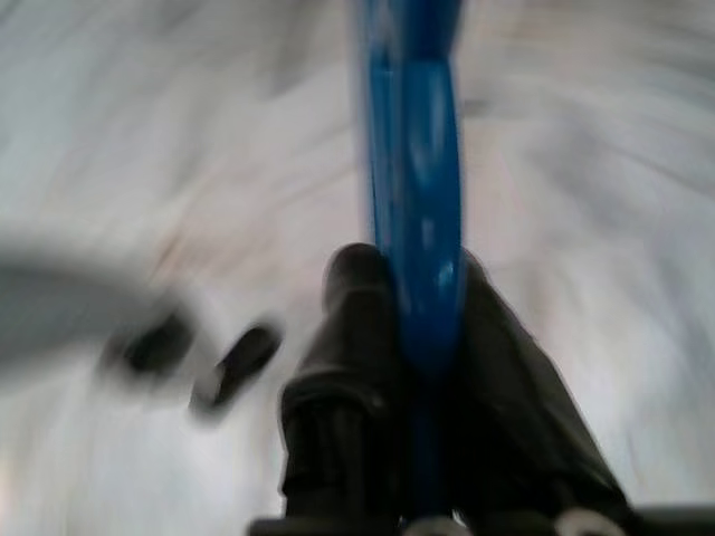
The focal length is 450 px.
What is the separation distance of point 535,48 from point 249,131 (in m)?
0.62

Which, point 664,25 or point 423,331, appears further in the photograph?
point 664,25

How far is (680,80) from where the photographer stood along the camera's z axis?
841 millimetres

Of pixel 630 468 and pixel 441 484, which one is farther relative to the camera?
pixel 630 468

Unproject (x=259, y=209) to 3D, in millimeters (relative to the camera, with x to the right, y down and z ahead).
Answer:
(-192, -106, 872)

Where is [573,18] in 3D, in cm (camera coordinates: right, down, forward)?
(44.4, -50.7, 91.9)

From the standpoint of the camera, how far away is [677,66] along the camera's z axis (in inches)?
33.53

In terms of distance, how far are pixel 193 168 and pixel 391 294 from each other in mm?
970

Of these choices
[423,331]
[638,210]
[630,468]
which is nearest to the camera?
[423,331]

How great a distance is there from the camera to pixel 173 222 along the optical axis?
90.3 centimetres

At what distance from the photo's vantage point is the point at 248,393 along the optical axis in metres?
0.72

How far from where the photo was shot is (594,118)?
0.84 metres

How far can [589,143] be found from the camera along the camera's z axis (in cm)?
82.5

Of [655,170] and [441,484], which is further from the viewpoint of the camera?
[655,170]

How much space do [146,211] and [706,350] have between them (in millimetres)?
1018

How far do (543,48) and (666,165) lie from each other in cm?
33.3

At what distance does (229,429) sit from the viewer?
70.8cm

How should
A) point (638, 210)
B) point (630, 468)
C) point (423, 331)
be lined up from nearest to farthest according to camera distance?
1. point (423, 331)
2. point (630, 468)
3. point (638, 210)

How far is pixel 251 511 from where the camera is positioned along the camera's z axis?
26.07 inches

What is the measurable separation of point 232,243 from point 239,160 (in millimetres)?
194

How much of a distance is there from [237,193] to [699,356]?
2.718ft

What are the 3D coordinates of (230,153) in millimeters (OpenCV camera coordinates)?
(-270, -233, 944)

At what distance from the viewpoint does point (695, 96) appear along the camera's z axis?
828 mm
